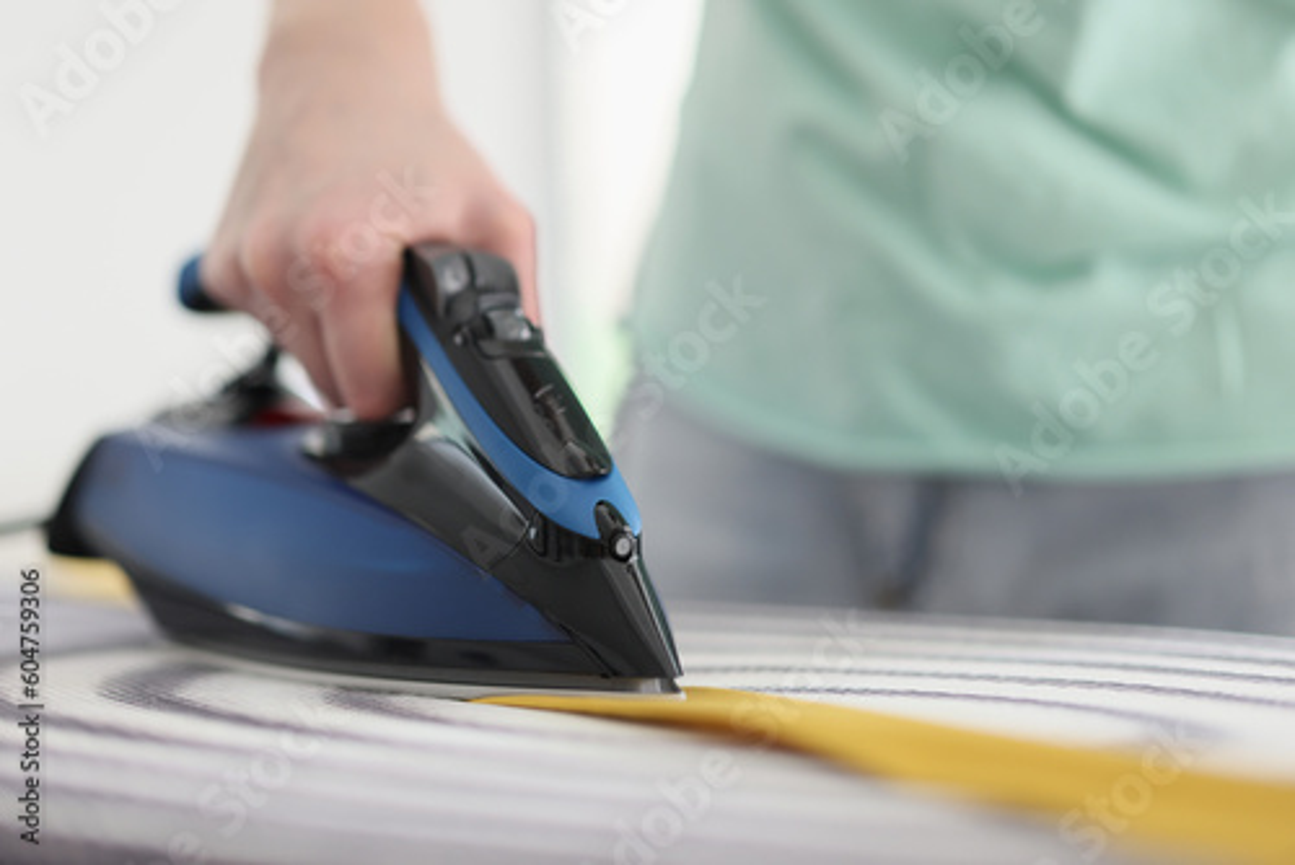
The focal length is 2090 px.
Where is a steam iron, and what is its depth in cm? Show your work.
Location: (389, 516)
Edges: (68, 490), (638, 537)
Span in pixels = √((638 − 68)² + (537 − 490)²) = 572 px
Actual span ≈ 22.0 cm
Distance from the camera = focal length × actual span / span in pixels = 2090 × 22.0 / 572 = 80.4 cm
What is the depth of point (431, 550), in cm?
78.6
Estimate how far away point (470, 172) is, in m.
0.867
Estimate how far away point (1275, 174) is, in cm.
98.1
